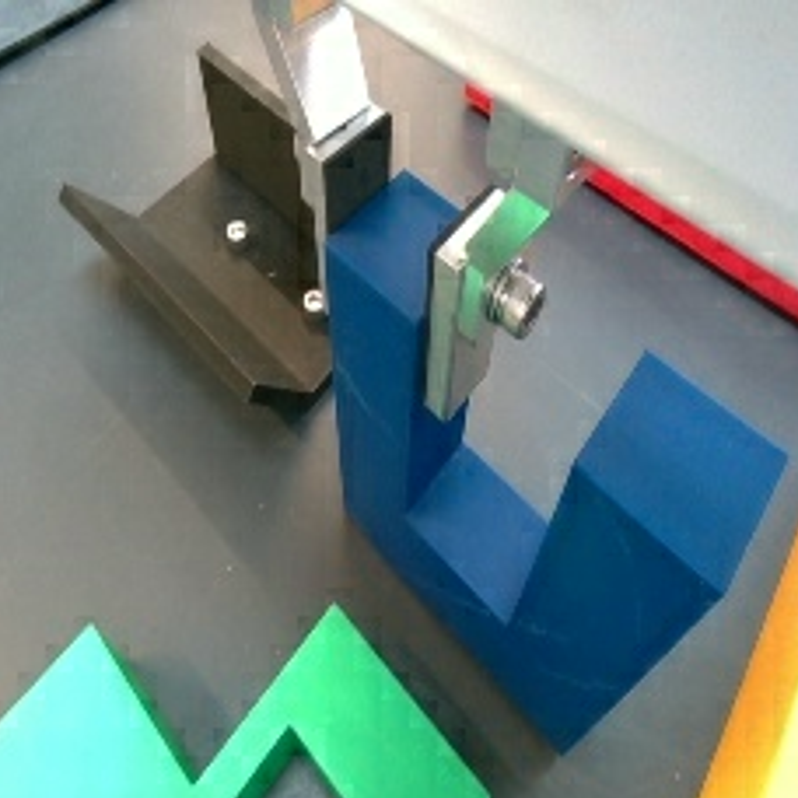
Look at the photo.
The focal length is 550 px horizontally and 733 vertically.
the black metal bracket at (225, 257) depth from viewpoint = 25.9 cm.
